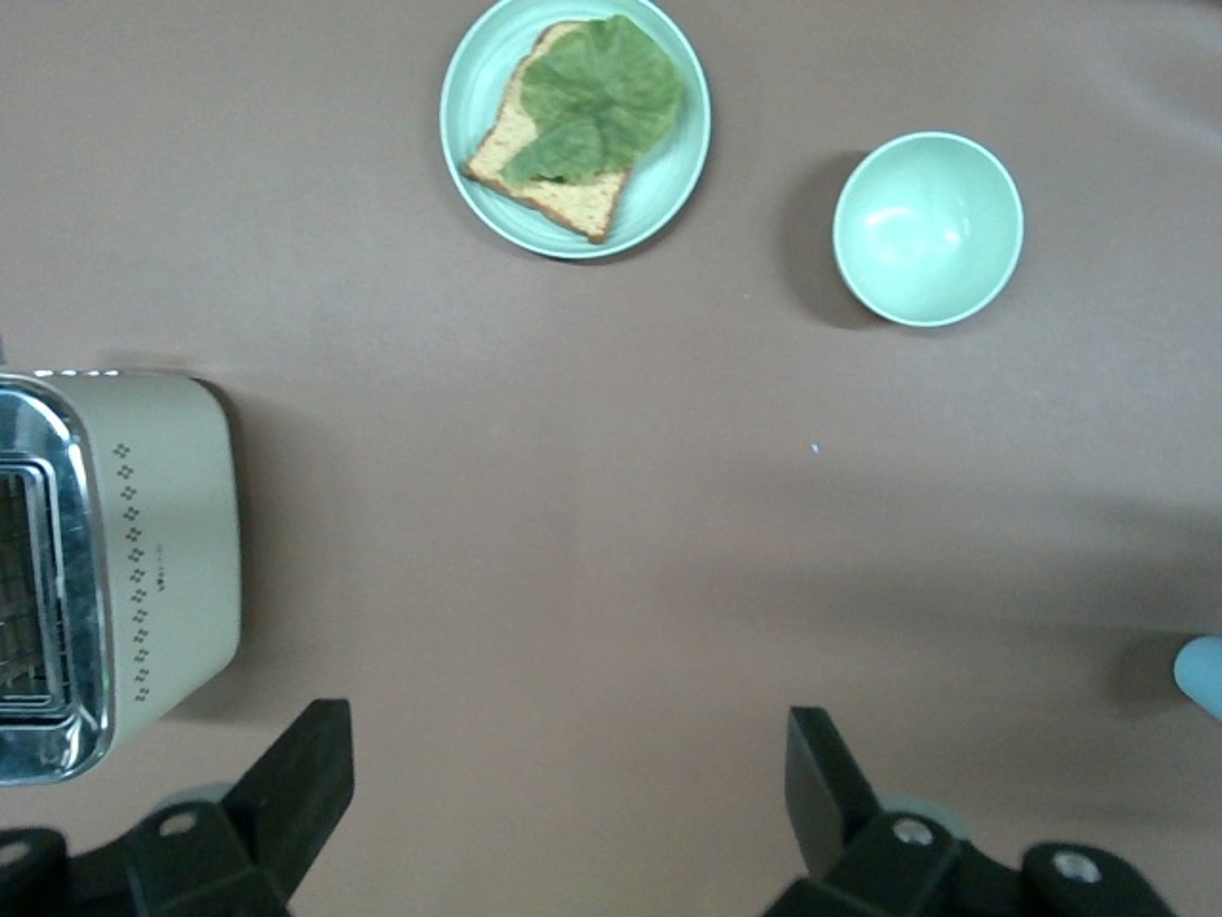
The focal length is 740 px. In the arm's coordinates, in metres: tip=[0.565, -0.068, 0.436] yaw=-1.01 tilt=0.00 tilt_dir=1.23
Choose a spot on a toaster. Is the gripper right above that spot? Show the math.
Toaster: at (121, 562)
Going straight down, the gripper lands at: (605, 496)
Gap right in the picture ≈ -0.296 m
Gap up in the picture ≈ -0.016 m
Picture right, in the arm's axes = (cos(yaw), sin(yaw)) = (cos(-1.01), sin(-1.01)) = (0.532, -0.847)
Picture up, in the arm's axes = (-sin(yaw), cos(yaw)) = (0.847, 0.532)
Move = gap right × picture right + gap up × picture up = -0.296 × (0.532, -0.847) + (-0.016) × (0.847, 0.532) = (-0.171, 0.242) m
New position = tip + move = (0.565, -0.068) + (-0.171, 0.242) = (0.394, 0.174) m
Length of the move = √((-0.171)² + 0.242²) = 0.296 m
Lined up (within 0.02 m)? 0.296 ≥ 0.02, so no
